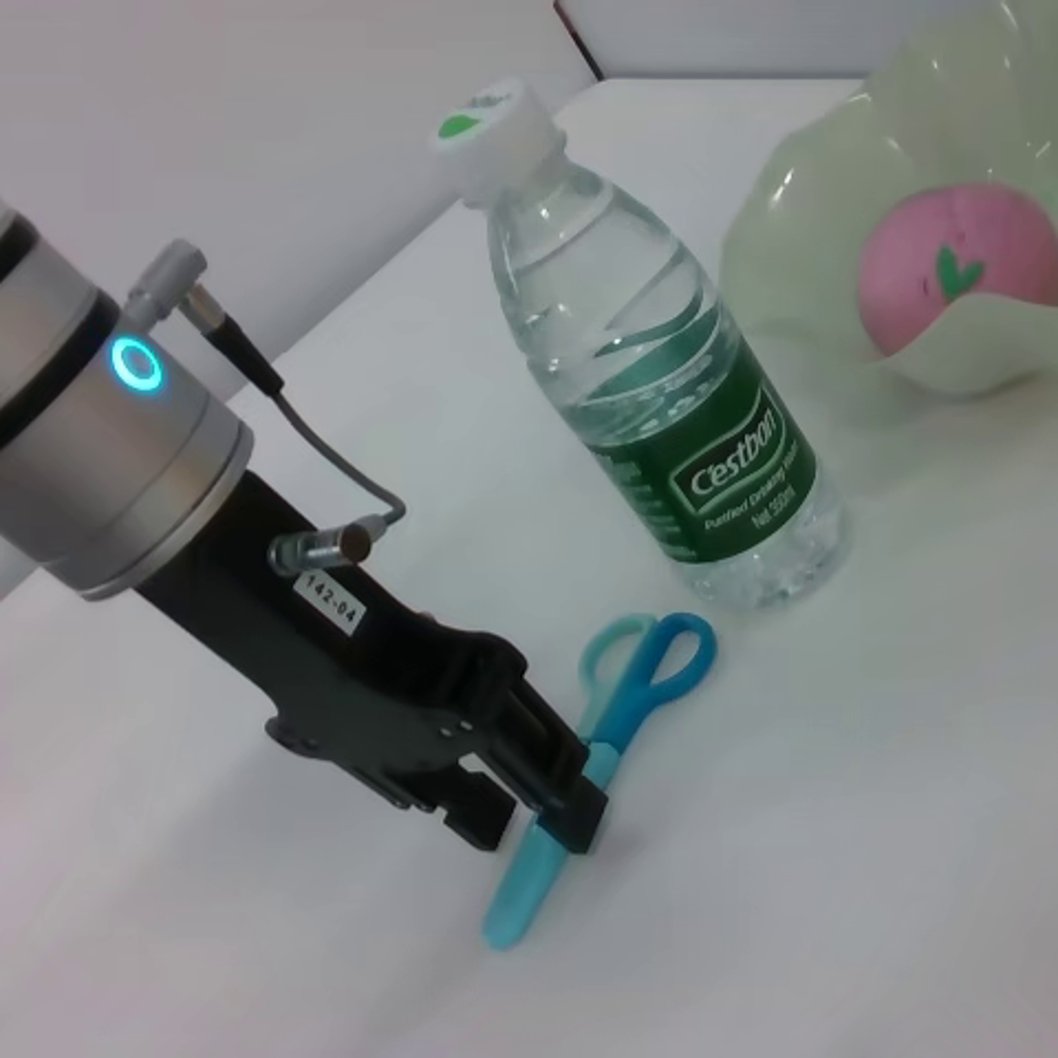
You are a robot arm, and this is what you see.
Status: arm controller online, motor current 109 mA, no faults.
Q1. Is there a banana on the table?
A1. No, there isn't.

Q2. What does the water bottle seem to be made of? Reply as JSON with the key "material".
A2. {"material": "plastic"}

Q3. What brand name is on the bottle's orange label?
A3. The label is actually green, and it reads C'estbon.

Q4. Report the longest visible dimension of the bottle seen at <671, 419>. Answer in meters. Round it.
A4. Roughly 0.18 m

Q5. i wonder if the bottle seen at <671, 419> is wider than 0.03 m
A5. Yes

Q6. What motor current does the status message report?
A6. 109 mA

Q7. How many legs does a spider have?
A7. Eight legs

